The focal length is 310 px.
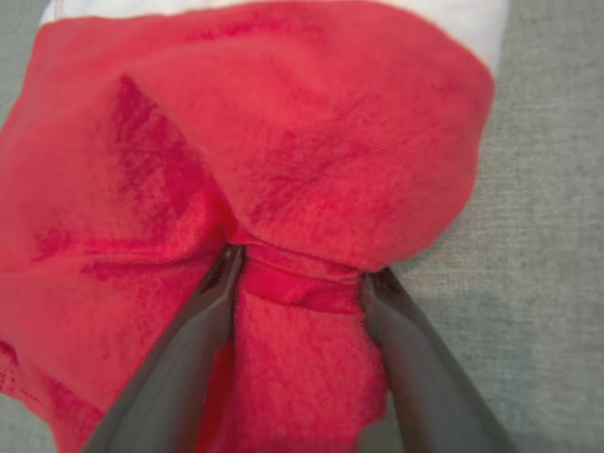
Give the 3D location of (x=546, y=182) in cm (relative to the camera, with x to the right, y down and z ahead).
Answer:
(7.3, -1.3, 9.5)

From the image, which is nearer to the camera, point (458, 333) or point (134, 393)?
point (134, 393)

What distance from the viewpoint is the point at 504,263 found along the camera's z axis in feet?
0.305

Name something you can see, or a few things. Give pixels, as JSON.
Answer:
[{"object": "red garment", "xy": [262, 158]}]

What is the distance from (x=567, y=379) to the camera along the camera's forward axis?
85 millimetres

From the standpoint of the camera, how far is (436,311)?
0.309ft

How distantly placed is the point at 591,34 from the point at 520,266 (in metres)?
0.083

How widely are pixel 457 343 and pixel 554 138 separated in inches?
2.74

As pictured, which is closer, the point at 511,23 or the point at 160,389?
the point at 160,389

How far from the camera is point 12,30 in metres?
0.179

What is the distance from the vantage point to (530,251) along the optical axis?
0.092 metres

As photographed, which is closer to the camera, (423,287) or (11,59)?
(423,287)

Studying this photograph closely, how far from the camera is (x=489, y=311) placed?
9.1cm

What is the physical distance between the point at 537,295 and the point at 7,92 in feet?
0.864

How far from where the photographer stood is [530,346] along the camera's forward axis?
0.288 ft

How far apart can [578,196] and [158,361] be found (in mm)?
121

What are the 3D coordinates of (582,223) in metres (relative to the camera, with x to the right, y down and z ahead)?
(0.081, -0.001, 0.091)

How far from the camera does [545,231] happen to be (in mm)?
93
